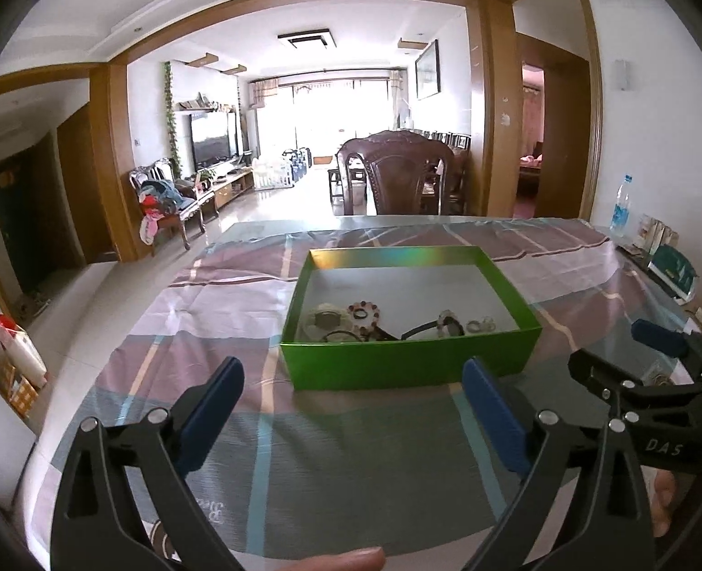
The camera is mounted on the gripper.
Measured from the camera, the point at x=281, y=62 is 3.90 meters away.
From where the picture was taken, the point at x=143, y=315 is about 0.41 meters away.
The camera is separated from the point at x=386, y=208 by 1.05 meters.
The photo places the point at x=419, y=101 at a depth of 4.04 meters.
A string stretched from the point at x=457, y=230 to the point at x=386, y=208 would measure 0.44 meters.
